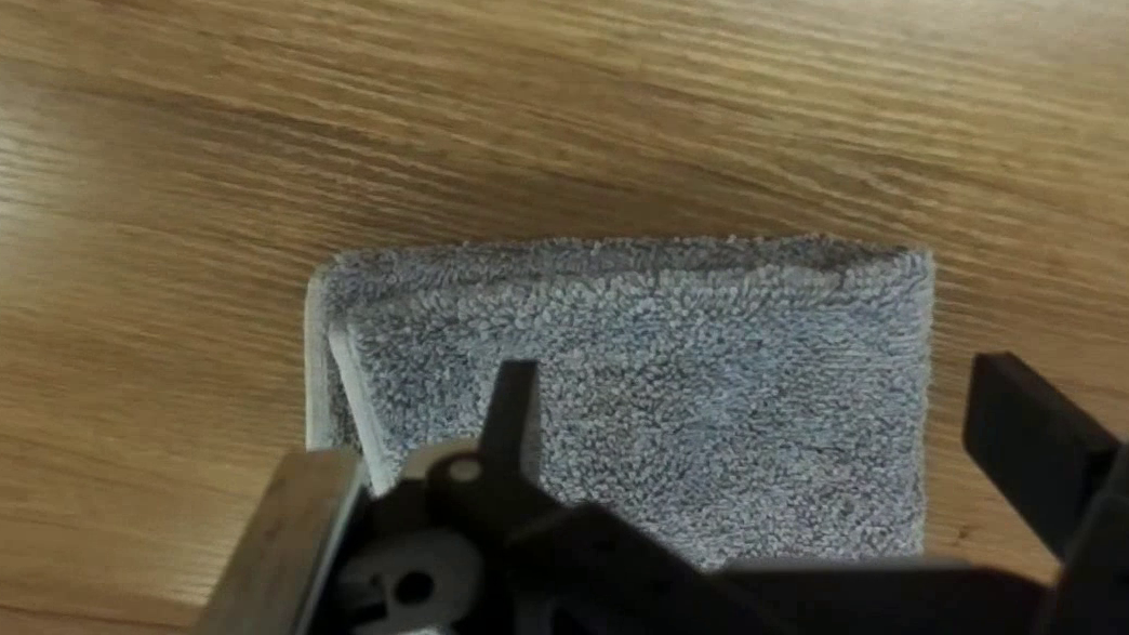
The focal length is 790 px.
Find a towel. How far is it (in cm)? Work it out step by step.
Location: (732, 353)
Opposite edges: (308, 408), (925, 400)
Size in pixels = sqrt((925 - 308)**2 + (408 - 400)**2) = 617 px
True size ~ 19.0 cm
Depth = focal length * true size / size in pixels = 790 * 19.0 / 617 = 24.3 cm
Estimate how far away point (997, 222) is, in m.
0.253
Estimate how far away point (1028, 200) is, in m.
0.251
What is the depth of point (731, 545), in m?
0.252
